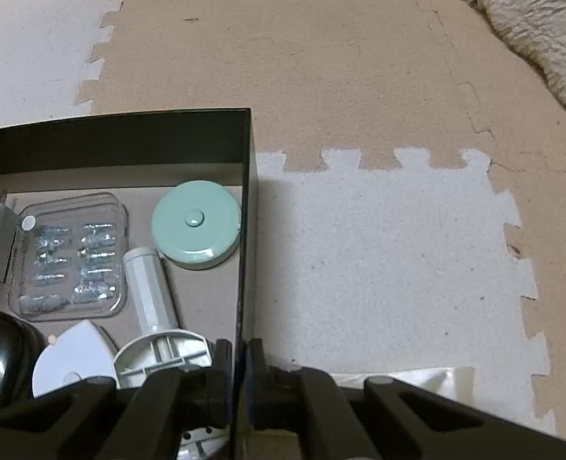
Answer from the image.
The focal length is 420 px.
Find a mint round tape measure and give the pixel.
(195, 226)
I want to know how far pixel (209, 225) is from the camera. A rough figure will do. Reply in plain English.
Roughly 220mm from the viewpoint.
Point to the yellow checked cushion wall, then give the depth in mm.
I don't see the yellow checked cushion wall anywhere in the frame.
